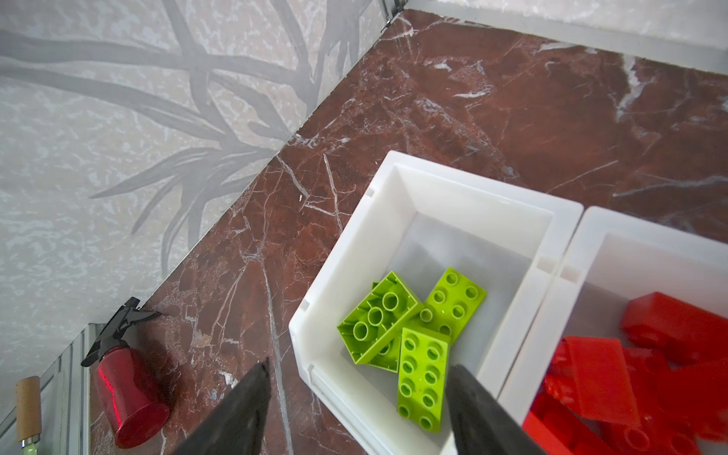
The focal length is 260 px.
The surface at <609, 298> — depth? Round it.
Estimated at 7 inches.
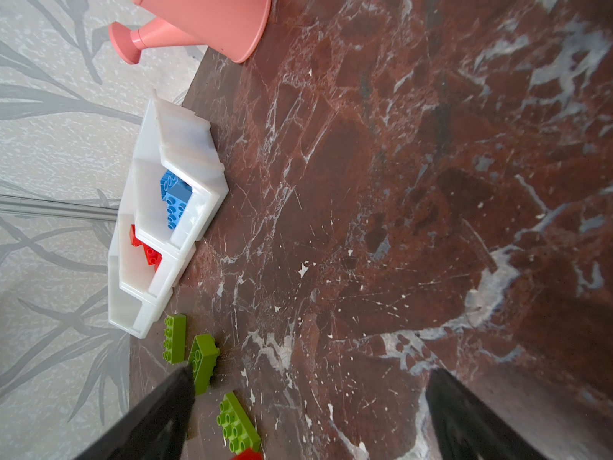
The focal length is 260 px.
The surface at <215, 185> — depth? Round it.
Estimated at 12 inches.
